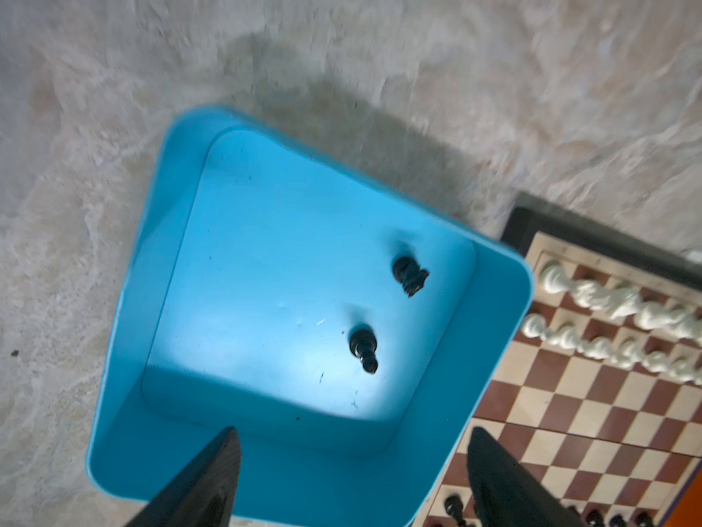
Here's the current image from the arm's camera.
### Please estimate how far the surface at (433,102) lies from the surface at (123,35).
About 6.6 in.

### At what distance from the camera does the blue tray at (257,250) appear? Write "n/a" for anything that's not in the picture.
About 7.2 in.

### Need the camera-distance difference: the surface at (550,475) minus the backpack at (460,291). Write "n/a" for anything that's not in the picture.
n/a

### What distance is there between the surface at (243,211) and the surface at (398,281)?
About 4.1 in.

